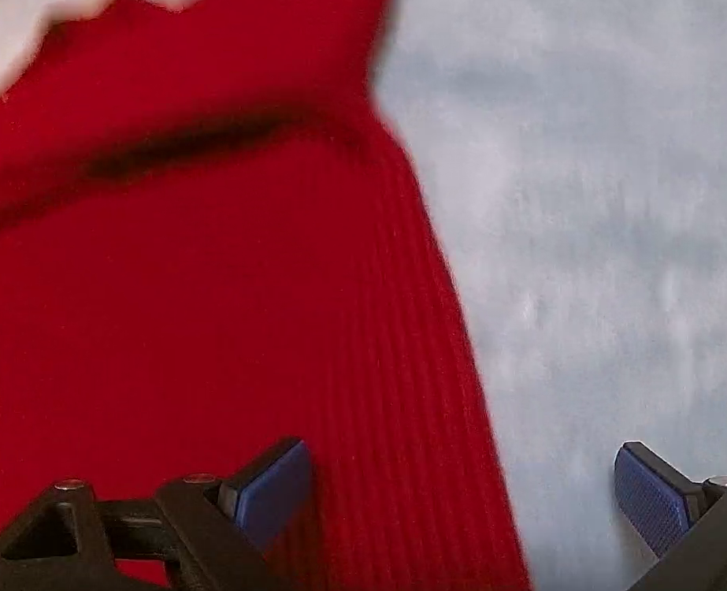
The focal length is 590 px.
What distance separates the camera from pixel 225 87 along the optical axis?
269mm

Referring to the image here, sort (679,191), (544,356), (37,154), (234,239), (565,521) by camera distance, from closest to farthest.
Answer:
1. (565,521)
2. (544,356)
3. (679,191)
4. (234,239)
5. (37,154)

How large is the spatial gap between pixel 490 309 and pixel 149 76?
23.3cm

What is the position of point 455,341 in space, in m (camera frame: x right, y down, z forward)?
(0.029, 0.015, 0.185)

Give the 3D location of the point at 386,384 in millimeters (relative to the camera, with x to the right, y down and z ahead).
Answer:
(7, 28, 183)

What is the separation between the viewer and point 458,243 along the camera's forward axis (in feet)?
0.724

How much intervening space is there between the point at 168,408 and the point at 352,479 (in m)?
0.077

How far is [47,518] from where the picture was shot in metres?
0.083

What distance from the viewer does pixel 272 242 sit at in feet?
0.767

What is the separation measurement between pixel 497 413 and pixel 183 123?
0.199 meters

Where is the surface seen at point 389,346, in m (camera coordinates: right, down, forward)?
(0.008, 0.016, 0.191)

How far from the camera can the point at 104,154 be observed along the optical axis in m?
0.285

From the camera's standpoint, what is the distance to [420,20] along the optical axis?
32.9cm

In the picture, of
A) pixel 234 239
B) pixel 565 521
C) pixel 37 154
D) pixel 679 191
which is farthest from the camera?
pixel 37 154

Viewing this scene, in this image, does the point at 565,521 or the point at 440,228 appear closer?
the point at 565,521

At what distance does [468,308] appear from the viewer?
0.664 feet

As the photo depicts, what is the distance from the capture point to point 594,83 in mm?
258

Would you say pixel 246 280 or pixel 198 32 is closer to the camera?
pixel 246 280

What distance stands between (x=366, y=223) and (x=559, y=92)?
12.0 centimetres

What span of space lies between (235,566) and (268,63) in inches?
9.81

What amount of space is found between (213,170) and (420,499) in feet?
0.600

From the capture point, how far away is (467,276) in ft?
0.692

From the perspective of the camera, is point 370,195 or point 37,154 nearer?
point 370,195
